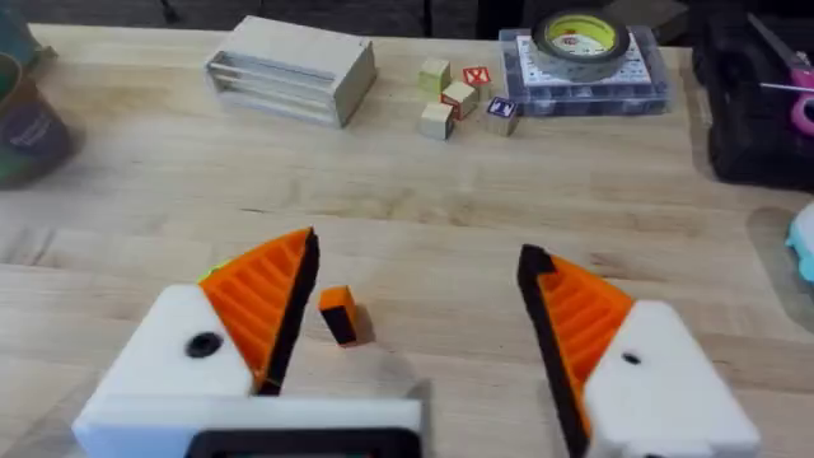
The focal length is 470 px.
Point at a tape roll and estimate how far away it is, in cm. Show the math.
Pixel: (580, 38)
Endpoints: (536, 46), (628, 46)
Apparent size = 628 − 536 = 92 px
Actual size ≈ 10.5 cm
Distance from the camera = focal length × actual size / apparent size = 470 × 10.5 / 92 = 53.6 cm
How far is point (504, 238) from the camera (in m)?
0.471
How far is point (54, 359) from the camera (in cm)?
42.5
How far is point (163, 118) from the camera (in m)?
0.597
